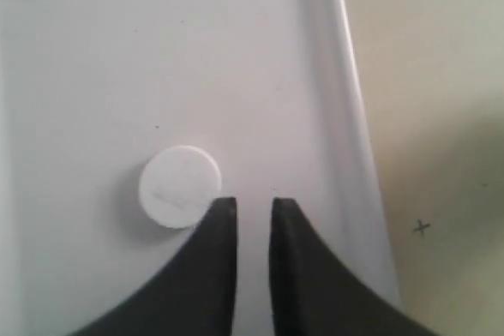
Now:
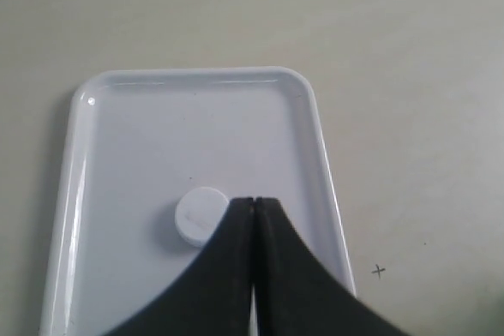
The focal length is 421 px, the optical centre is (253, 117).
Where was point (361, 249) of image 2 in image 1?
[401, 202]
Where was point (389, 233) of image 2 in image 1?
[440, 178]
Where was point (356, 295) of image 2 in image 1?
[395, 265]
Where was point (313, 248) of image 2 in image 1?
[333, 198]
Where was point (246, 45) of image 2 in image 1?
out of view
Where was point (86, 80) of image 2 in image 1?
out of view
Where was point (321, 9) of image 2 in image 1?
out of view
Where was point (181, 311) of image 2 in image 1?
on the gripper
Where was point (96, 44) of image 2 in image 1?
out of view
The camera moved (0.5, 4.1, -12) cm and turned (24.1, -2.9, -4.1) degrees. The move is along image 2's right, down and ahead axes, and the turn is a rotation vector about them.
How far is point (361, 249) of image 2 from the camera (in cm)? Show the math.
Match in image 1: (401, 202)
Lens distortion: small
Without the rotation = (401, 202) rotated by (-24.1, 2.9, 4.1) degrees = (445, 437)
Shift in y = 437 - 249 = 188 px
Pixels from centre = 437 - 117 = 320 px
Depth = (focal length * move down - pixels from centre * move ahead) / shift = (421 * 4.1 - 320 * (-12)) / 188 = (1726.1 - (-3840)) / 188 = 5566.1 / 188 = 29.6 cm
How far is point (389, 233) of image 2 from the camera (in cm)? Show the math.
Match in image 1: (440, 178)
Lens distortion: small
Without the rotation = (440, 178) rotated by (-24.1, 2.9, 4.1) degrees = (491, 407)
Shift in y = 407 - 233 = 174 px
Pixels from centre = 407 - 117 = 290 px
Depth = (focal length * move down - pixels from centre * move ahead) / shift = (421 * 4.1 - 290 * (-12)) / 174 = (1726.1 - (-3480)) / 174 = 5206.1 / 174 = 29.9 cm
